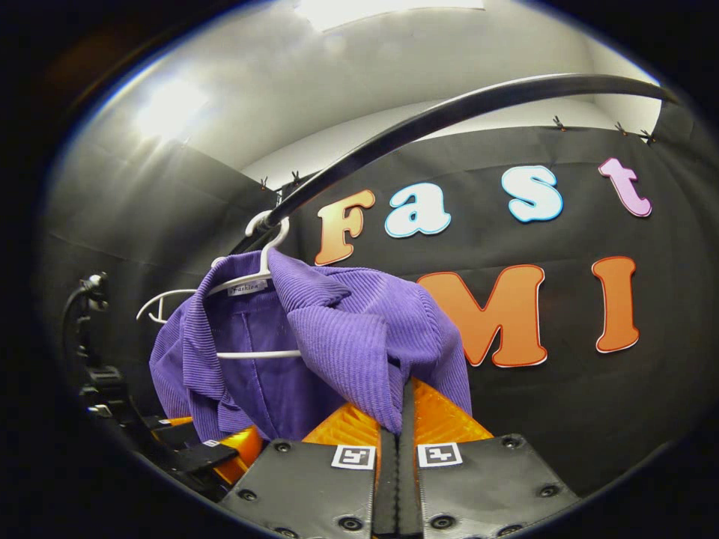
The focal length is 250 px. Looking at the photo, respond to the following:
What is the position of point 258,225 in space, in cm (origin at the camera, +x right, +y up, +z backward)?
(-14.3, 6.9, -31.3)

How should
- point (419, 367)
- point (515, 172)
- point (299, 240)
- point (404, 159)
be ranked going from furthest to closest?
1. point (299, 240)
2. point (404, 159)
3. point (515, 172)
4. point (419, 367)

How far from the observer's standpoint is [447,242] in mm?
718

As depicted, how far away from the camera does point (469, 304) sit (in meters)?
0.63

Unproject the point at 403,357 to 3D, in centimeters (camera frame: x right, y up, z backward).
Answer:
(2.4, -5.7, -12.7)

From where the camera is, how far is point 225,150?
2072 mm

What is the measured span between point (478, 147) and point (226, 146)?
249.4cm

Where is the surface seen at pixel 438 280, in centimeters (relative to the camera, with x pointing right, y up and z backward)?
(23.8, -3.7, -69.7)

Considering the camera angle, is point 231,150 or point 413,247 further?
point 231,150

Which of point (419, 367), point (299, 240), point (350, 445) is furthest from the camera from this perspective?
point (299, 240)

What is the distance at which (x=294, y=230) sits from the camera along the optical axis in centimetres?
116.3

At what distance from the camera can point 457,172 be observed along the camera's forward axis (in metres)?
0.78

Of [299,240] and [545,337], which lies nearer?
[545,337]

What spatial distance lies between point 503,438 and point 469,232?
0.73 m

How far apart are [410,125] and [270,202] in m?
1.33

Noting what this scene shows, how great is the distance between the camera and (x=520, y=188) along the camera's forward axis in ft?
2.07

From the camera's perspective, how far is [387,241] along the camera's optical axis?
83.8 centimetres

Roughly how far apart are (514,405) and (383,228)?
2.673ft

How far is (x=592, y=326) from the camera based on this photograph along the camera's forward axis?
0.42m

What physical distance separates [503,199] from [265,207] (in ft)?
3.85

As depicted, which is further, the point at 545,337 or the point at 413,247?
the point at 413,247

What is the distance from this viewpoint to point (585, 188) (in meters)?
0.49

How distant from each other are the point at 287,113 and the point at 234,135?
641 millimetres
